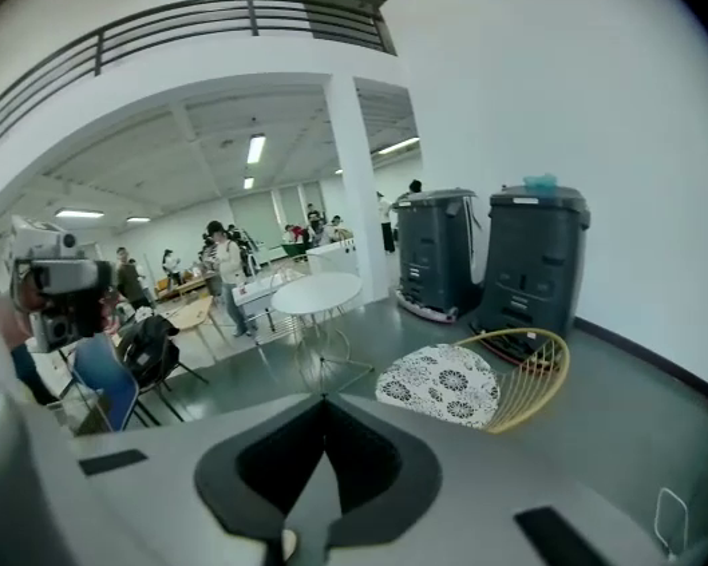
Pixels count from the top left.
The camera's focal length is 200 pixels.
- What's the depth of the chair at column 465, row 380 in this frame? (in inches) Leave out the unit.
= 24.1
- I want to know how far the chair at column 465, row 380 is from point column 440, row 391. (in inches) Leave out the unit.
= 3.8
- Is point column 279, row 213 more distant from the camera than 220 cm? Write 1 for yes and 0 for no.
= 1
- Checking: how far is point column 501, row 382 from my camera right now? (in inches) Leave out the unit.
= 22.1
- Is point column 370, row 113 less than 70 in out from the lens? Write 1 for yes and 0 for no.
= 0
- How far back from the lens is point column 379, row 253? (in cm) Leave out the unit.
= 216.2
